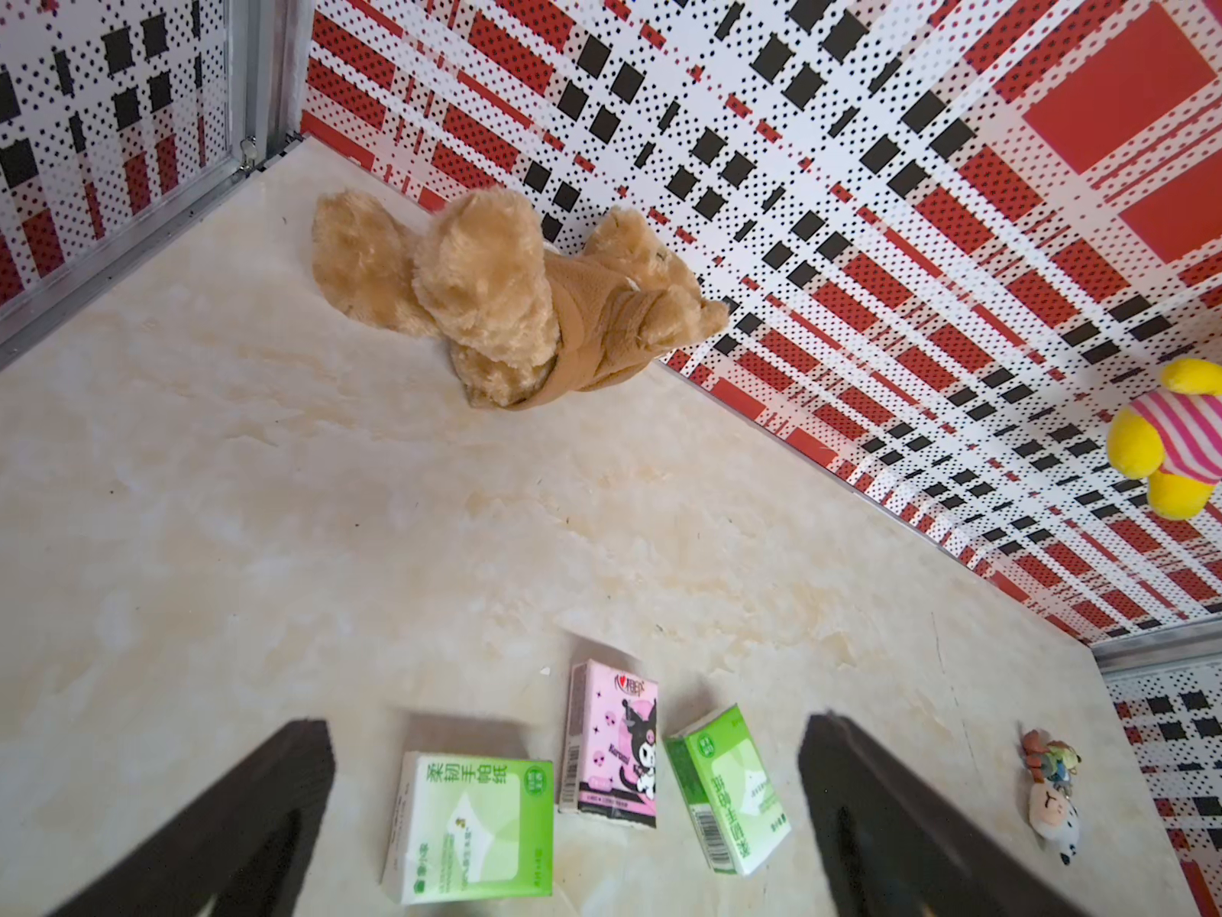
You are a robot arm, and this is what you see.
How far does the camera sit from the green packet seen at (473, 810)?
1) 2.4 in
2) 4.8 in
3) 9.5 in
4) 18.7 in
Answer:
3
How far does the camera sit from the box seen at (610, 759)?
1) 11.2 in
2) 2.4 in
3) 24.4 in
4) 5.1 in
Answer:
1
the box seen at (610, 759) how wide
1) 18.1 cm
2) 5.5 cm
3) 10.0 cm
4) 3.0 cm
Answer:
2
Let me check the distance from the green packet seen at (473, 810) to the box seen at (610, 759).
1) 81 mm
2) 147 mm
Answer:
1
